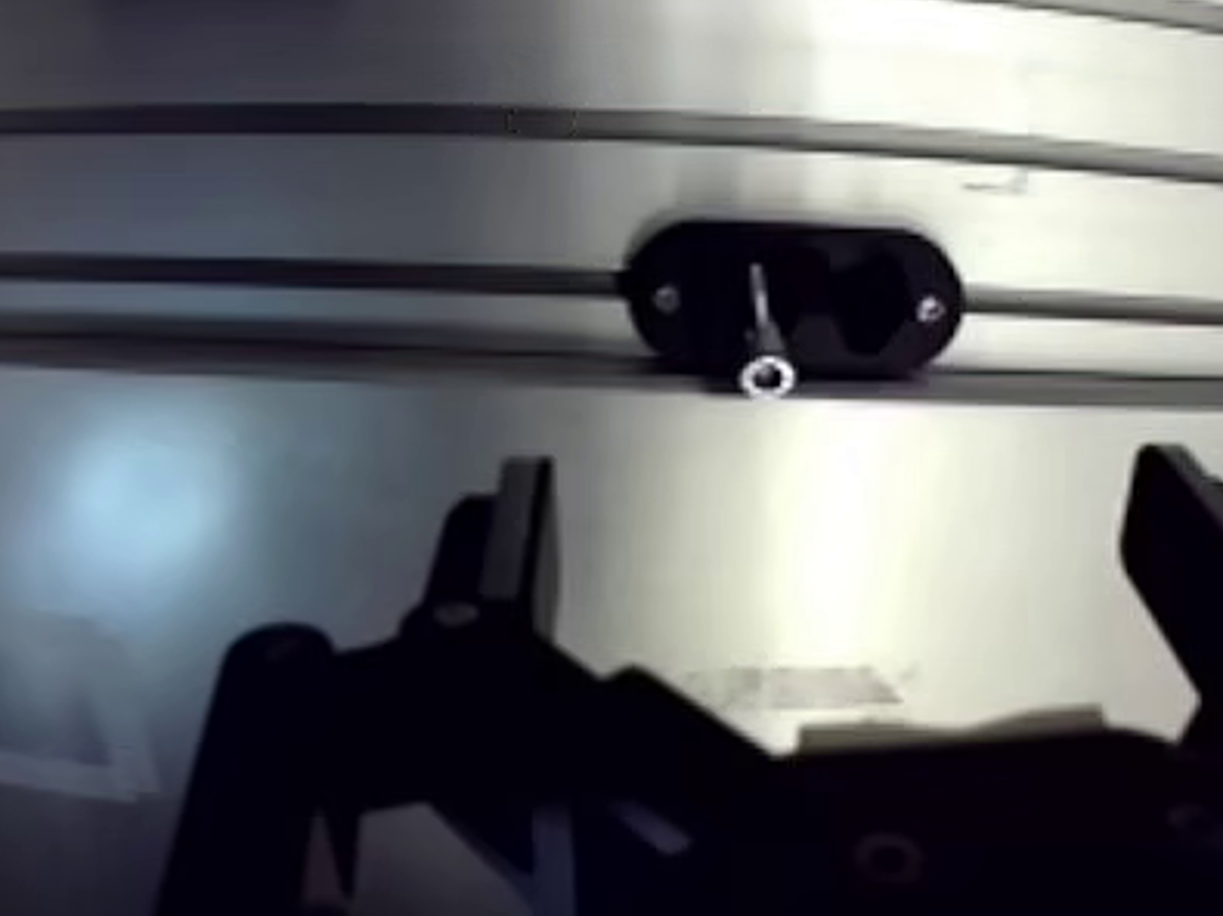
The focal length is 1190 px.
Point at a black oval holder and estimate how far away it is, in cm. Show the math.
Pixel: (794, 304)
Edges: (626, 303), (964, 303)
Size in pixels = 964 - 626 = 338 px
Actual size: about 10.5 cm
Depth = focal length * actual size / size in pixels = 1190 * 10.5 / 338 = 37.0 cm
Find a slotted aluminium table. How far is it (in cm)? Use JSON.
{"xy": [1190, 91], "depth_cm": 34.4}
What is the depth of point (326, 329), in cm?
37.2
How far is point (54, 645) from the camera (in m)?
0.41
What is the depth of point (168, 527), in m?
0.39
